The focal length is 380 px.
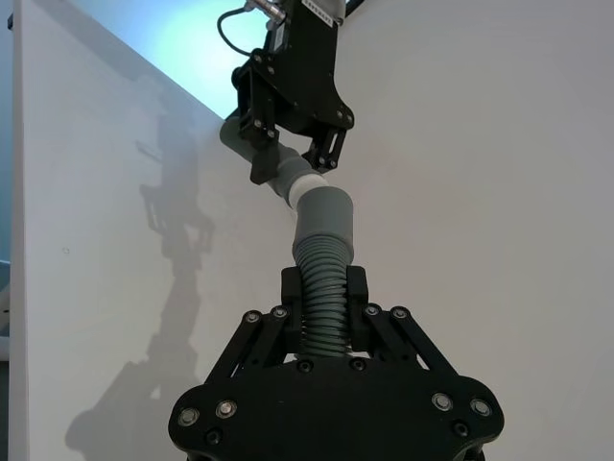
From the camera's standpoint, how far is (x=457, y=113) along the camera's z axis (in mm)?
641

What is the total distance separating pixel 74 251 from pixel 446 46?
0.68 m

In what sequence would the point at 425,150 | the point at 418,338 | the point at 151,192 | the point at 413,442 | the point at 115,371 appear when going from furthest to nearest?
the point at 425,150, the point at 151,192, the point at 115,371, the point at 418,338, the point at 413,442

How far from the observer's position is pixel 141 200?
38.6cm

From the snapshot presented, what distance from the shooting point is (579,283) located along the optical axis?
1.591 feet

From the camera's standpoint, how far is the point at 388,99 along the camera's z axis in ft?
2.36

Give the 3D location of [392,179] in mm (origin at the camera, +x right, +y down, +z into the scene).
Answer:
(149, -91, 670)

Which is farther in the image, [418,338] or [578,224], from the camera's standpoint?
[578,224]

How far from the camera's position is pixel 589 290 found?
1.570ft

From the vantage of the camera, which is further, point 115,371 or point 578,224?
point 578,224

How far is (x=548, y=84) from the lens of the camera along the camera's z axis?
577 millimetres

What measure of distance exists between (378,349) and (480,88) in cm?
62.2

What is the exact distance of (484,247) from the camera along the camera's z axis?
560mm

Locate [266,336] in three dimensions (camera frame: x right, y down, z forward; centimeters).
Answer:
(-1.6, 4.0, 14.3)

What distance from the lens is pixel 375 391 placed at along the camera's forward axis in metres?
0.11

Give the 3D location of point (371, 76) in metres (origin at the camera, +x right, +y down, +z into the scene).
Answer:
(0.126, -0.309, 0.752)

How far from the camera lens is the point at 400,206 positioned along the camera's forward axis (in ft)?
2.13

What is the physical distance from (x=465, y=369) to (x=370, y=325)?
0.46m

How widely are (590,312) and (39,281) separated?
585 millimetres

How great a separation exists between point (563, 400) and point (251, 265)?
420mm

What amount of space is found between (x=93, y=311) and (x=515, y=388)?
1.656 feet

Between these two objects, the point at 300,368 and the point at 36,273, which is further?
the point at 36,273

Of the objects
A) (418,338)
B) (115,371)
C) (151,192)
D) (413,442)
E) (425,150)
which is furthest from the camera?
(425,150)
